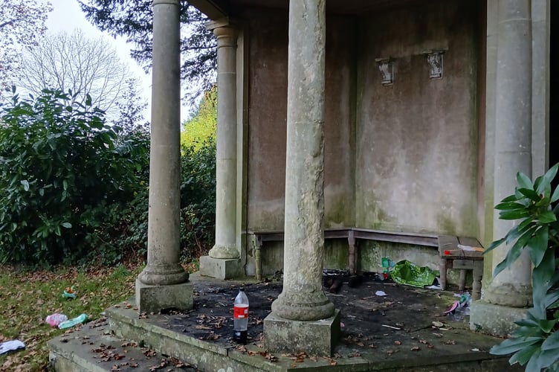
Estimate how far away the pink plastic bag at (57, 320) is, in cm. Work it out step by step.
Opposite edges: (45, 318), (68, 318)
True size ≈ 30.2 cm
Size in pixels = 68 - 45 = 23 px
Focal length ≈ 460 px
Depth = focal length · true size / size in pixels = 460 · 30.2 / 23 = 604.0 cm
